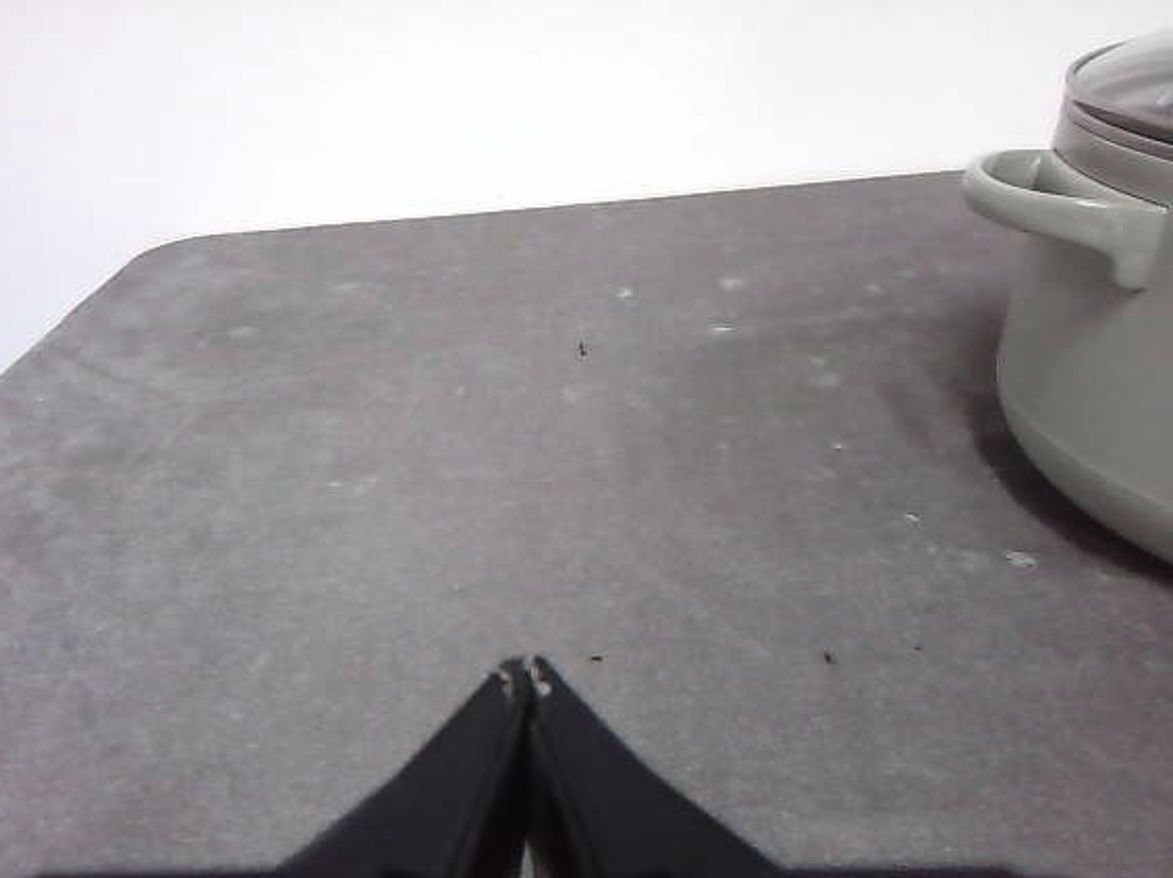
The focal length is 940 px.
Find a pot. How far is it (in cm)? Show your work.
Location: (1086, 331)
Opposite edges: (1068, 73), (1068, 495)
Apparent size = 495 - 73 = 422 px
Real size ≈ 14.6 cm
Depth = focal length * real size / apparent size = 940 * 14.6 / 422 = 32.5 cm
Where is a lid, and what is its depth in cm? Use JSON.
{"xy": [1120, 84], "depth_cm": 33.9}
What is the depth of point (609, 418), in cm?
44.9
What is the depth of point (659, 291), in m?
0.582
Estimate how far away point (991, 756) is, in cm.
26.1
